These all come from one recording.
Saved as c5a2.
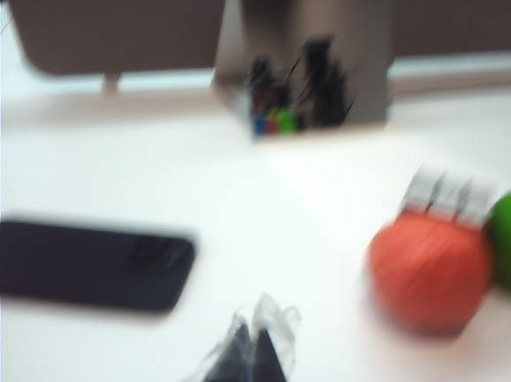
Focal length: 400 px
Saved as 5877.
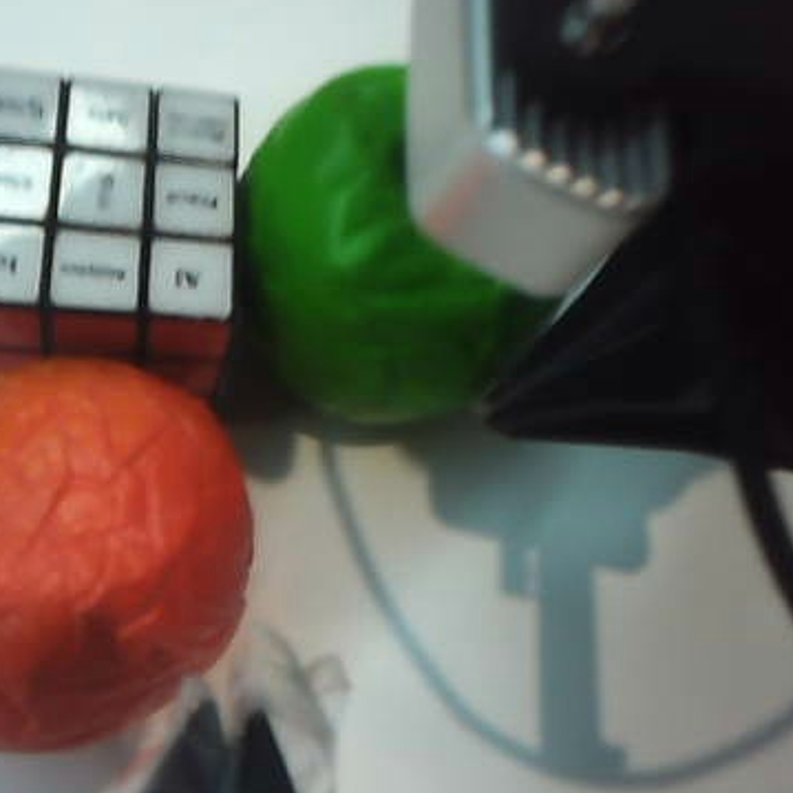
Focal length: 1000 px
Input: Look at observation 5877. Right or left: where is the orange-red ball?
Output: left
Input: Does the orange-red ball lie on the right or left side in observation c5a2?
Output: right
